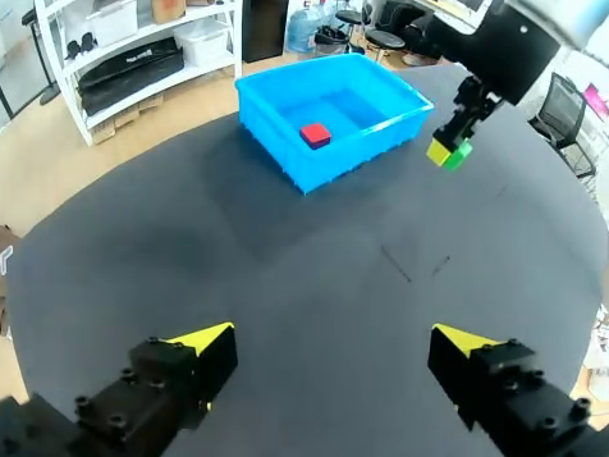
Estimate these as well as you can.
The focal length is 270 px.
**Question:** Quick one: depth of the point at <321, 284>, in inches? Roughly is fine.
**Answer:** ~10 inches

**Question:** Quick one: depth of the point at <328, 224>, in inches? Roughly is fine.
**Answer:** ~12 inches

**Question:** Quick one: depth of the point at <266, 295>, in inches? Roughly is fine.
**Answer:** ~10 inches

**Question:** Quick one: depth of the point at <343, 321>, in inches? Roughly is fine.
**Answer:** ~10 inches

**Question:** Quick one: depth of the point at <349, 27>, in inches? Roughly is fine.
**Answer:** ~72 inches

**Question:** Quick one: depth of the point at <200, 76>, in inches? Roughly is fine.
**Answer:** ~64 inches

